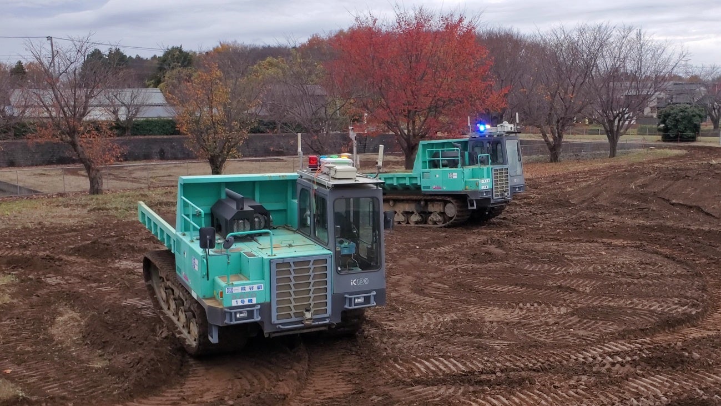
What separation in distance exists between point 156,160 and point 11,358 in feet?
119

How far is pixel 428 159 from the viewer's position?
65.4 feet

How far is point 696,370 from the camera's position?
7.96 m

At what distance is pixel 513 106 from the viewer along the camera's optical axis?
1452 inches

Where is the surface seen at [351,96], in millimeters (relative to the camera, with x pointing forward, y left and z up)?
(25859, 353, 4213)

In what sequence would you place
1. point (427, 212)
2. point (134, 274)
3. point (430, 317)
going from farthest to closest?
point (427, 212) → point (134, 274) → point (430, 317)

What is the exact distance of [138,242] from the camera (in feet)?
52.3

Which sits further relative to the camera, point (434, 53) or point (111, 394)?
point (434, 53)

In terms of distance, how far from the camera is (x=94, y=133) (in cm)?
2595

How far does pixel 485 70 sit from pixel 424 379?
2089 centimetres

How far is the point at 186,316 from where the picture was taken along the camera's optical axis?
8.71 m

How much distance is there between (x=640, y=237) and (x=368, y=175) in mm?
10239

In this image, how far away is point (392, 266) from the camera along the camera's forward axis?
1400cm

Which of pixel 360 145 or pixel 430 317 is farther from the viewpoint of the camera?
pixel 360 145

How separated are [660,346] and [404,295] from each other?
4381 mm

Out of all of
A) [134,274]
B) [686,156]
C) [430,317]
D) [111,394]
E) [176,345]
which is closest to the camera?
[111,394]

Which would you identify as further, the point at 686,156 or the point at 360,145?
the point at 360,145

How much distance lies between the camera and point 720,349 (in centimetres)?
866

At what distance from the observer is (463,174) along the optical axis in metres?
18.8

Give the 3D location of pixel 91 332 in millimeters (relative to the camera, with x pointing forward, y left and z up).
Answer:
(9461, 3914, -1880)

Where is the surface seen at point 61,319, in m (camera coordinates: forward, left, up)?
(10.23, 4.69, -1.82)

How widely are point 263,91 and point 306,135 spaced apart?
121 inches

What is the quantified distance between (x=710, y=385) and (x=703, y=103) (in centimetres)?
7067
